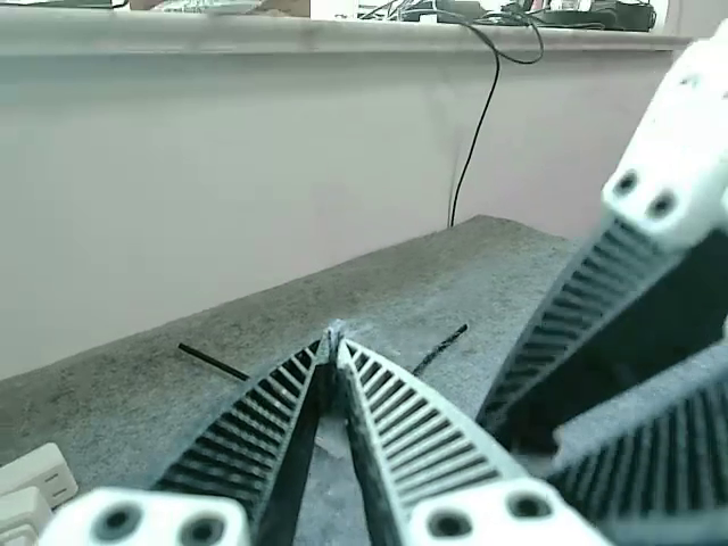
1. The surface at <290, 148> or the surface at <465, 393>, which one's closer?
The surface at <465, 393>, I think.
2. The surface at <189, 527> to the surface at <290, 148>, how far, in mm?
They're about 494 mm apart.
3. Tell me how far it is between the surface at <143, 506> and the surface at <68, 452>. Use mm.
About 259 mm apart.
4. The surface at <189, 527> or the surface at <462, 91>, farther from camera?
The surface at <462, 91> is further away.
5. Compute the depth of the surface at <143, 506> in camera coordinates. Use mm.
The surface at <143, 506> sits about 75 mm away.
6. How far does the camera sit from the surface at <380, 273>, in mm?
It's 469 mm away.
7. What's the 3D distance the surface at <380, 273> to the surface at <462, 91>, in mm?
Best guess: 346 mm.
